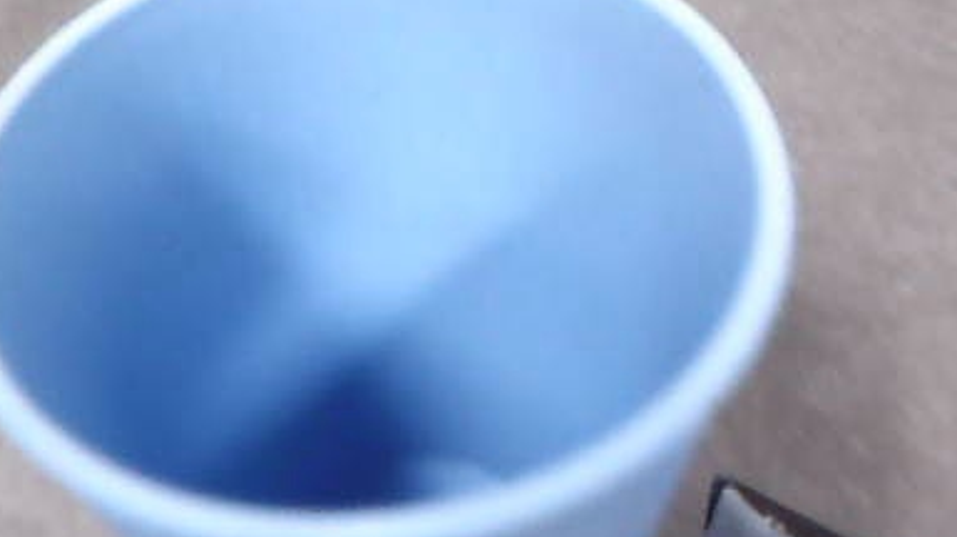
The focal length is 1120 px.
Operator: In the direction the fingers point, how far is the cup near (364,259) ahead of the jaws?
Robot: Around 4 centimeters to go.
